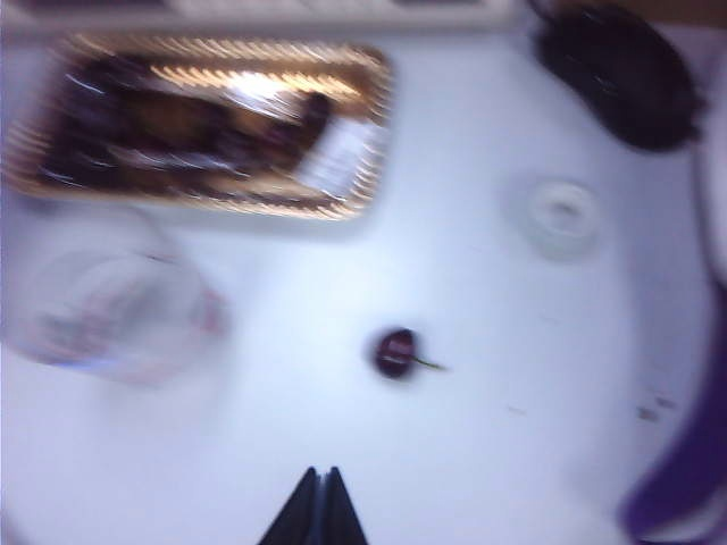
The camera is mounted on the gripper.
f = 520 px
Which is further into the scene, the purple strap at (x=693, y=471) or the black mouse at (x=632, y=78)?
The black mouse
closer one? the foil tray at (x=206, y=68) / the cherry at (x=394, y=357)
The cherry
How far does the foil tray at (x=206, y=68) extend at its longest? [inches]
9.3 inches
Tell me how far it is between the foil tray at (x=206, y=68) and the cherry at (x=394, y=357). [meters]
0.250 meters
